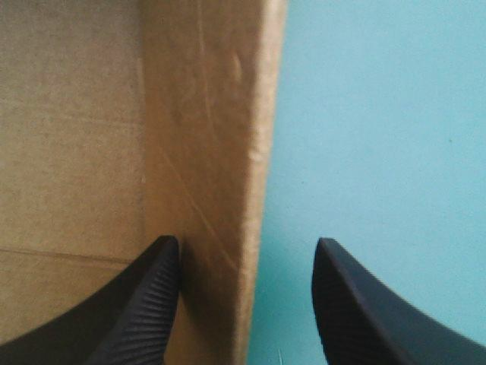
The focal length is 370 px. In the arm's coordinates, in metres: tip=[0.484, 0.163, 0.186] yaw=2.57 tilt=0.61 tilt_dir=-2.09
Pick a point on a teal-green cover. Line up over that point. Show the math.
Teal-green cover: pixel (379, 151)
Where the gripper would land: (249, 262)
Offset right in the picture ≈ 0.077 m
Offset up in the picture ≈ 0.065 m
Picture right, in the arm's axes = (cos(yaw), sin(yaw)) = (cos(2.57), sin(2.57)) = (-0.841, 0.541)
Picture up, in the arm's axes = (-sin(yaw), cos(yaw)) = (-0.541, -0.841)
Move = offset right × picture right + offset up × picture up = 0.077 × (-0.841, 0.541) + 0.065 × (-0.541, -0.841) = (-0.100, -0.013) m
Goal = tip + move = (0.484, 0.163) + (-0.100, -0.013) = (0.384, 0.150) m
Distance to move = √((-0.100)² + (-0.013)²) = 0.101 m
Already lined up (within 0.02 m)? 0.101 ≥ 0.02, so no
